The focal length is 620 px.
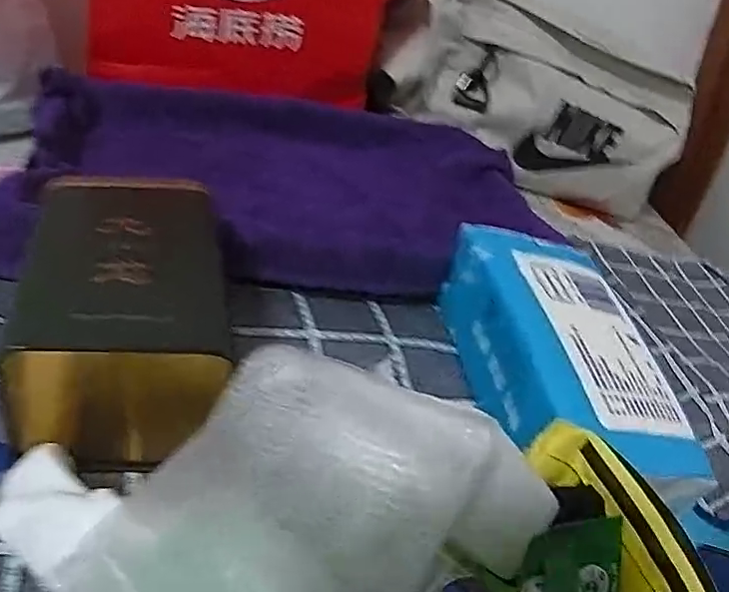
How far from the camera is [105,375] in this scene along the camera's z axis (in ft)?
0.588

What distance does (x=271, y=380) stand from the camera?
0.179 meters

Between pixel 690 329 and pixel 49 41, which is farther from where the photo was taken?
pixel 690 329

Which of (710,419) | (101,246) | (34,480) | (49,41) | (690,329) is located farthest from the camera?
(690,329)

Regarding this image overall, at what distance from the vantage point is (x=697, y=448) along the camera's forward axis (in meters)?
0.241

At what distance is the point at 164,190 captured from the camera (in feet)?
0.848

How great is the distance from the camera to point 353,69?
481mm

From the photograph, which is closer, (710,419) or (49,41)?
(710,419)

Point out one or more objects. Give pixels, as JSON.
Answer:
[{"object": "white mesh pouch", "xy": [276, 517]}]

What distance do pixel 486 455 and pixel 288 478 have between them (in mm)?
53

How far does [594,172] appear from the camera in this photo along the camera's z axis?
562 mm

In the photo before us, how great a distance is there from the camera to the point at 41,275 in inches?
7.59

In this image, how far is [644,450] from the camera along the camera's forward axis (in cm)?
22.5

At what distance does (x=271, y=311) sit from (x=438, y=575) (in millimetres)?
180

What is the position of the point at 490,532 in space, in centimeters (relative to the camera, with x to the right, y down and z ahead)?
(3.6, 6.0, 15.4)

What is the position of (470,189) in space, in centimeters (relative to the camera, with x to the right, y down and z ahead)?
(8.4, -8.3, 46.8)

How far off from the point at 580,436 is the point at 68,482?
16.5 cm

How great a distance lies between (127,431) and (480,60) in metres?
0.443
